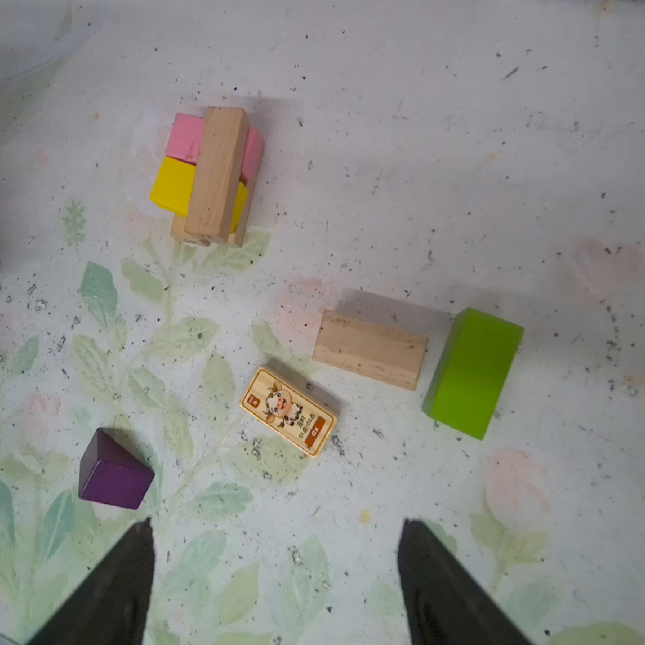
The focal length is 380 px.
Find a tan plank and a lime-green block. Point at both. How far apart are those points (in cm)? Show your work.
Tan plank: at (383, 352), depth: about 21.3 cm
Lime-green block: at (484, 338), depth: about 20.2 cm
Difference in the image plane: about 5.1 cm
Depth difference = 21.3 - 20.2 = 1.1 cm
Total distance = sqrt(difference in the image plane^2 + depth difference^2) = sqrt(5.1^2 + 1.1^2) = 5.2 cm
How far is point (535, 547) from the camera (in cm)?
21.4
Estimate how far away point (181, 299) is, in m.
0.279
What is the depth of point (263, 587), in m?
0.249
